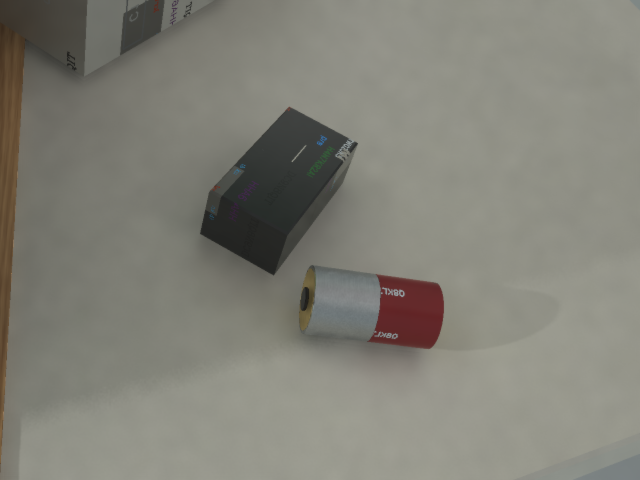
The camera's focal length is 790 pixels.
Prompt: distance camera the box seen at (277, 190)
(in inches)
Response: 12.3 inches.

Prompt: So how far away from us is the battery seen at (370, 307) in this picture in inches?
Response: 11.4 inches.

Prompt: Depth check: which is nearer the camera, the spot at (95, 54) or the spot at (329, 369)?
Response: The spot at (329, 369).

